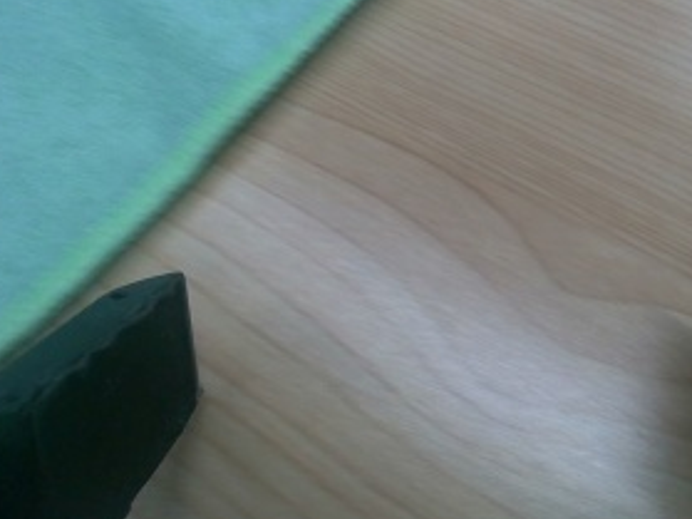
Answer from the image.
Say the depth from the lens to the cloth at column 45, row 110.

13.8 cm

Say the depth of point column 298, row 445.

9.8 cm

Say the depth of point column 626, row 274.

10.3 cm

